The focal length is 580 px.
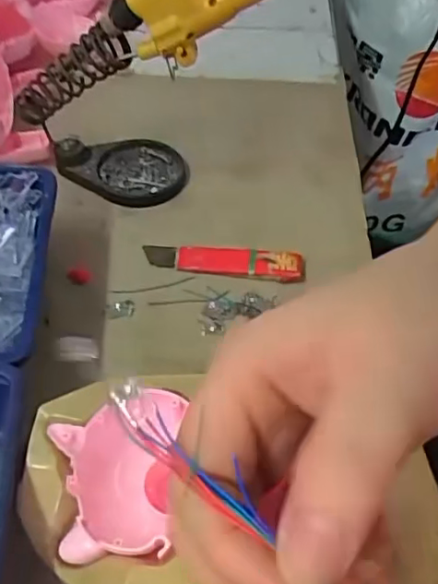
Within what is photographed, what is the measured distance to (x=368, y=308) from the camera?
0.487 ft

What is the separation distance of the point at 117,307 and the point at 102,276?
0.092 ft

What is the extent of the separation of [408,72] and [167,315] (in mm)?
542

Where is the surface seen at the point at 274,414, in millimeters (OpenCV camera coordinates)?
(14, 31, 144)

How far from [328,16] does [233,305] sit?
41.9cm

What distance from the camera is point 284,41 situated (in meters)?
0.580

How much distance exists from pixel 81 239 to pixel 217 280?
0.323 ft

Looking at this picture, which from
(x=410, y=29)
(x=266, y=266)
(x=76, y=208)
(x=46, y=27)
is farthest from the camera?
(x=410, y=29)

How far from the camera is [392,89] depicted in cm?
77.0

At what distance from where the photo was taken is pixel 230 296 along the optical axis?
37.7cm

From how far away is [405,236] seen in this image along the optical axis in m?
0.932

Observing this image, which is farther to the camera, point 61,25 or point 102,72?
point 61,25

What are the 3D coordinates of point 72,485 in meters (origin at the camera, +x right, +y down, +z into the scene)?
(-0.063, 0.084, 0.249)

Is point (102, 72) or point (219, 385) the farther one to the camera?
point (102, 72)

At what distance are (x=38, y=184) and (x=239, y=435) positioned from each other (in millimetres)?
274

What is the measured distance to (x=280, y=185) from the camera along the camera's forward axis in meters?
0.437

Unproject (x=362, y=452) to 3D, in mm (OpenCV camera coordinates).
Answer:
(30, 34, 118)

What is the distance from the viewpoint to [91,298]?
376 mm

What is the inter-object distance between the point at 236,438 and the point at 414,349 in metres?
0.048

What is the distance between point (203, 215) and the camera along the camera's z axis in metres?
0.439

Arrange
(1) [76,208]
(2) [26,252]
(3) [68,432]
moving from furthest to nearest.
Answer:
(1) [76,208] → (2) [26,252] → (3) [68,432]

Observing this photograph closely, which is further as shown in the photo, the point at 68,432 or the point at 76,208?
the point at 76,208

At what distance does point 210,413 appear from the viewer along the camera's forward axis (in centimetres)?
14.0
